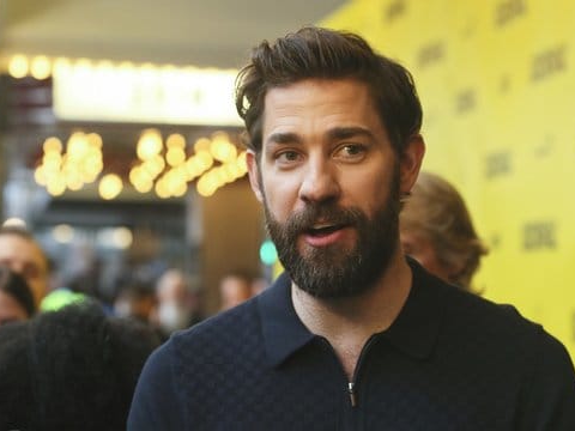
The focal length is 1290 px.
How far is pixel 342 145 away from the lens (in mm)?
2558

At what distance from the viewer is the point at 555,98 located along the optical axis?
4.64 metres

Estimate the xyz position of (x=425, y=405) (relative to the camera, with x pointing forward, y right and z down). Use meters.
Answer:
(2.48, 0.27, 0.37)

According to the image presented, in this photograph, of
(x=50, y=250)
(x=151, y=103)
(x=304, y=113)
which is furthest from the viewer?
(x=50, y=250)

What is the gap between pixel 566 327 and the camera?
4.49 meters

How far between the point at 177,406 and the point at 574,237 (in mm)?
2257

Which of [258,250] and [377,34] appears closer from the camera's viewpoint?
[377,34]

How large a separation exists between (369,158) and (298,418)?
0.53 meters

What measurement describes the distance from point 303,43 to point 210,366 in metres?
0.68

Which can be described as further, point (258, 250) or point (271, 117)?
point (258, 250)

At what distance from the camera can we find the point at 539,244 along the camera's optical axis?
4.72m

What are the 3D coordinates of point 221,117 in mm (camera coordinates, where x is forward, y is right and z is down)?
(11003, -568, -835)

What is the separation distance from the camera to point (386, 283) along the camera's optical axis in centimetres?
260

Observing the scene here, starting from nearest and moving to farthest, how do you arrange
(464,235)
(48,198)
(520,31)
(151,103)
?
(464,235) → (520,31) → (151,103) → (48,198)

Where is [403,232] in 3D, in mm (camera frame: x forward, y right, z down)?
(3807, 342, 51)

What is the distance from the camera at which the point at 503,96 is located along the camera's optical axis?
5.10 m

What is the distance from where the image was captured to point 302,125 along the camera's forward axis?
2562 mm

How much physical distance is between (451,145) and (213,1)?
13.0 ft

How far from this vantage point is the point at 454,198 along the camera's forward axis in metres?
3.92

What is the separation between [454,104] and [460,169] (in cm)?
30

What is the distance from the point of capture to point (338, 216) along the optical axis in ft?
8.21

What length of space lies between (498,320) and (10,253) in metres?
3.88

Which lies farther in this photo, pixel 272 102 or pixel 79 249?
pixel 79 249
